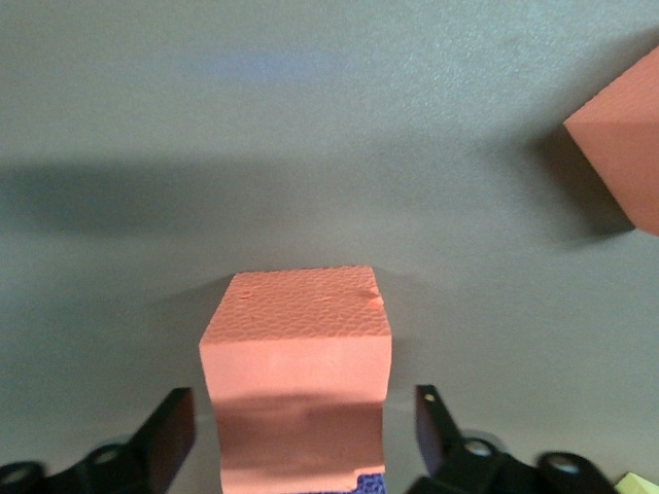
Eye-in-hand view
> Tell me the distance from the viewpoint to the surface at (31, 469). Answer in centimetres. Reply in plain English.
The surface at (31, 469) has a depth from the camera of 9.8 centimetres.
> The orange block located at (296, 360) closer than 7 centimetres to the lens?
No
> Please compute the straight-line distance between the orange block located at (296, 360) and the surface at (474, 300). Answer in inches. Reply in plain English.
The real-world distance between the orange block located at (296, 360) and the surface at (474, 300) is approximately 3.9 inches.
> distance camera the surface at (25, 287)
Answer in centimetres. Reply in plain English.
Relative to the camera, the surface at (25, 287) sits at a depth of 17.6 centimetres.
